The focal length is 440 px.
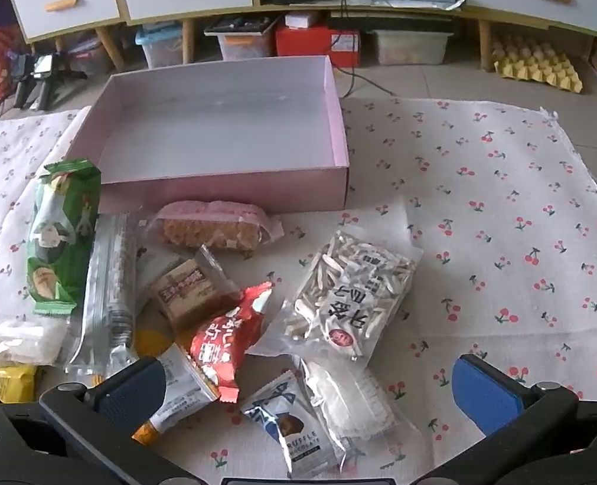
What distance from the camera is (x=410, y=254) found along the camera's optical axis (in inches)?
12.73

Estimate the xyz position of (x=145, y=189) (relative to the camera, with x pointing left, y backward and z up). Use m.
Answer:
(0.120, -0.331, 0.042)

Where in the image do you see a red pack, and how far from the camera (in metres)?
(227, 340), 0.257 metres

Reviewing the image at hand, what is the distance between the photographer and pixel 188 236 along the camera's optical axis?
1.028 ft

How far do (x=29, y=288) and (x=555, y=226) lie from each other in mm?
429

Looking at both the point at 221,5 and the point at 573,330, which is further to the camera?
the point at 221,5

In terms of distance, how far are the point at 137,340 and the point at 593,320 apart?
0.321 meters

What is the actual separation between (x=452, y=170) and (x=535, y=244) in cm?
10.7

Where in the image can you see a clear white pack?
(351, 405)

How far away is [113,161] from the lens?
1.361 feet

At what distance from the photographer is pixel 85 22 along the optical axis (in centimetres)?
106.3

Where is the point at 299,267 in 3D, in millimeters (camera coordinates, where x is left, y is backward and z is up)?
(-1, -323, -18)

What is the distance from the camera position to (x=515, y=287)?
0.297 meters

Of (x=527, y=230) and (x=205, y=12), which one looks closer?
(x=527, y=230)

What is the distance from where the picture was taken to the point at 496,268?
0.310 meters

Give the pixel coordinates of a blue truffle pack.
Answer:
(297, 428)

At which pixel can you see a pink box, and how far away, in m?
(227, 189), 0.335 m

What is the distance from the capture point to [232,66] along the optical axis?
1.476 feet

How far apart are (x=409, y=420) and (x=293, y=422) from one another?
0.228 feet

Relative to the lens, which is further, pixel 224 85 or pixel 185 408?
pixel 224 85

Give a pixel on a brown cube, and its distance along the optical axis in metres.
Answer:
(185,292), 0.283 metres

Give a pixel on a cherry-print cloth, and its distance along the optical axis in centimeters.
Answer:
[516, 260], 31.3 centimeters

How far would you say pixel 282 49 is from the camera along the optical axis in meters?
1.109
